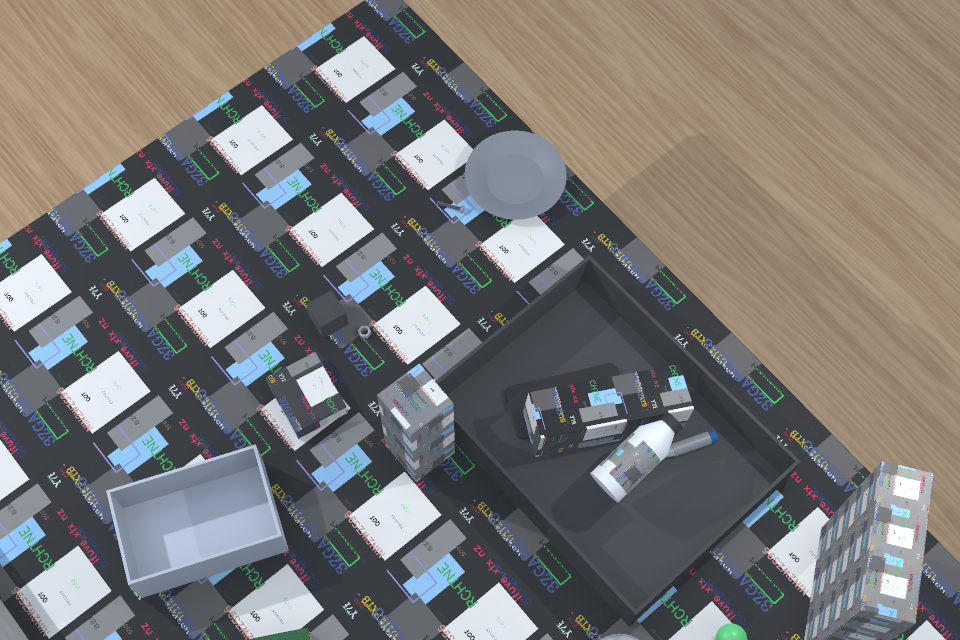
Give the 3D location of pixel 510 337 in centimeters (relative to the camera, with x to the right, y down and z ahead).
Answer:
(4.2, 2.4, 190.9)

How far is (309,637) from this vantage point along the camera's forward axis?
173.4 cm

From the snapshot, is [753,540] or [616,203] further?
[616,203]

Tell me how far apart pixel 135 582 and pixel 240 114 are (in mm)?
738

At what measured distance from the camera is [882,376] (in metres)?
2.595

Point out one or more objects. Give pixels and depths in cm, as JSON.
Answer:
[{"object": "plate", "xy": [515, 175], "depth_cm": 203.5}, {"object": "block", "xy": [327, 314], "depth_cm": 190.2}]

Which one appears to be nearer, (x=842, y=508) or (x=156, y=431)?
(x=842, y=508)

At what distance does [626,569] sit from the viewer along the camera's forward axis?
5.909 feet

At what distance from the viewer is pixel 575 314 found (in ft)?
6.387

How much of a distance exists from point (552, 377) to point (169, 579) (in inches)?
22.65

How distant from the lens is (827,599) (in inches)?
66.22

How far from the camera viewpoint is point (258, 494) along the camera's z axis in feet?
6.029

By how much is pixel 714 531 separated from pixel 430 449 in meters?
0.395

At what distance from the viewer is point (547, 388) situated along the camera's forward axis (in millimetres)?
1893

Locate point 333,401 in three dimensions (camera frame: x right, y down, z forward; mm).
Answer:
(-199, 111, 1865)

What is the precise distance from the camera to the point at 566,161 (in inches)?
109.32

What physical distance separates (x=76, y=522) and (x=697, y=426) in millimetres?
844

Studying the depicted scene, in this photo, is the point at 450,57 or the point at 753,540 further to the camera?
the point at 450,57
